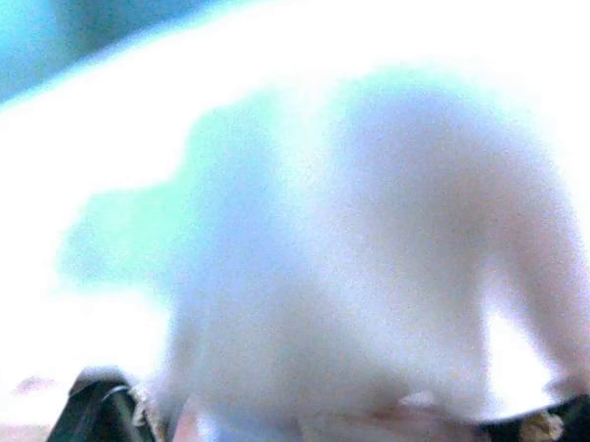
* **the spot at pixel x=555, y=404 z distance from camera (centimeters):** 6.1
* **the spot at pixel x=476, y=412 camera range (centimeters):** 6.1
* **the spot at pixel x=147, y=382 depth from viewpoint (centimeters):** 7.1
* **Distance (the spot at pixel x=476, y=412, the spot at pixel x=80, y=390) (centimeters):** 6.6
